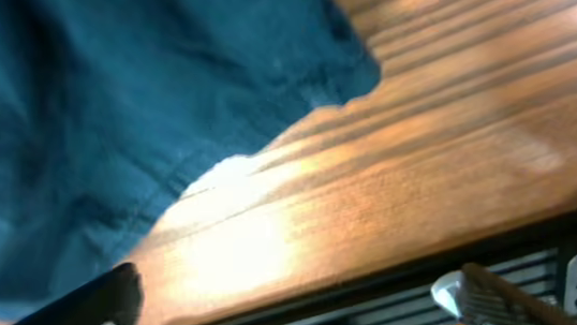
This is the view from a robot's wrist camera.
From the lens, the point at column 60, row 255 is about 19cm away.
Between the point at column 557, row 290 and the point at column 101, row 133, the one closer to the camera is the point at column 101, row 133.
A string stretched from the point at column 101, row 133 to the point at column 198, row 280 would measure 11cm.
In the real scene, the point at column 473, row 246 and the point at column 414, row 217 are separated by 5cm, point to point.
